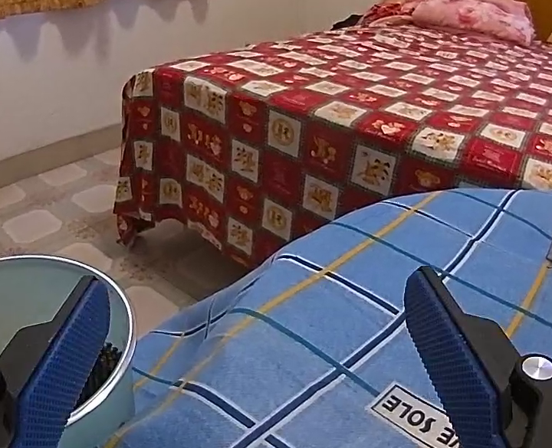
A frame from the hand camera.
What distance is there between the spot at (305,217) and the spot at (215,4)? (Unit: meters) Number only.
1.73
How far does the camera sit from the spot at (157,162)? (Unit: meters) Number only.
1.18
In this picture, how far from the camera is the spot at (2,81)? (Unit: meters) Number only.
1.52
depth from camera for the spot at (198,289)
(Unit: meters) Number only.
1.28
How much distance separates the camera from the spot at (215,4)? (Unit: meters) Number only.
2.23
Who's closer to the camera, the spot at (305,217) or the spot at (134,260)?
spot at (305,217)
